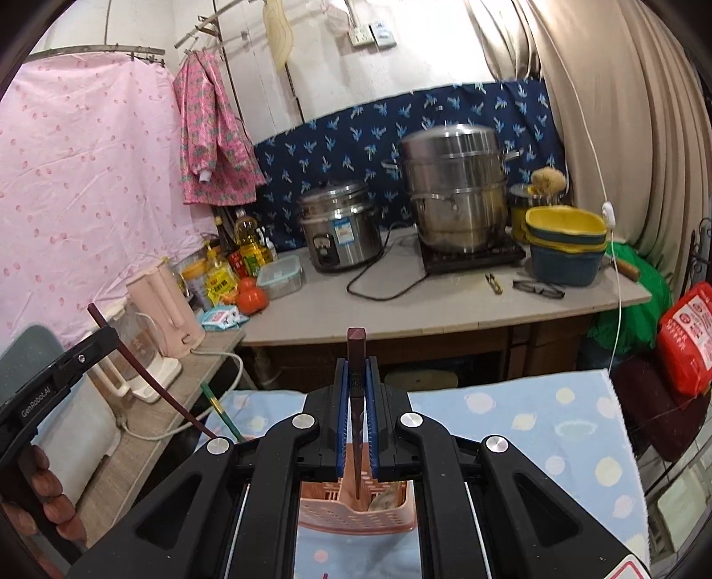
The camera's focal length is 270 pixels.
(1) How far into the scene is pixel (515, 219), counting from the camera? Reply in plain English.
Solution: Depth: 0.743m.
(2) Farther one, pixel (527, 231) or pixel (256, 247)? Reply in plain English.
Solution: Pixel (256, 247), by depth.
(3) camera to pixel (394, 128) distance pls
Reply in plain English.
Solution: 0.844m, roughly.
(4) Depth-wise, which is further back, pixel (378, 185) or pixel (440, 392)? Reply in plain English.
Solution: Pixel (378, 185) is the farther one.
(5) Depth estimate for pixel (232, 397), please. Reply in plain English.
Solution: The depth is 0.527m.
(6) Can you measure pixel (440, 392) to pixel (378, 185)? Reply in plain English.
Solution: About 0.813m, straight-line.
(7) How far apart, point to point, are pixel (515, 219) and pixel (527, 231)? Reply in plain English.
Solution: Best guess: 0.223m.
